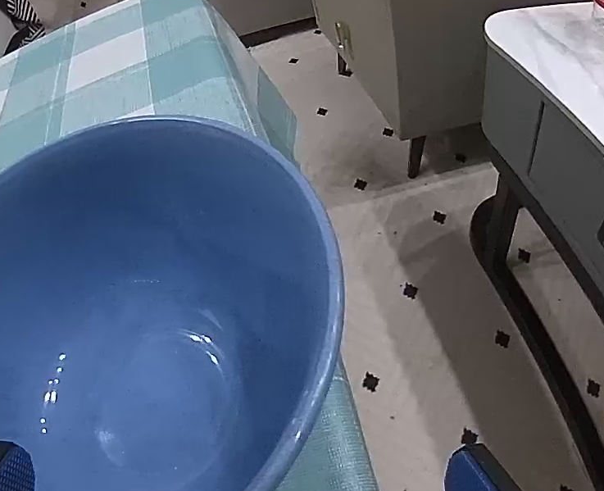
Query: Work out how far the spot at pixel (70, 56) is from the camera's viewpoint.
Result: 42.9 cm.
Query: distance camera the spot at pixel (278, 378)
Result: 15.2 cm.
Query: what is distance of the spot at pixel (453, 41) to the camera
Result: 62.1 cm.
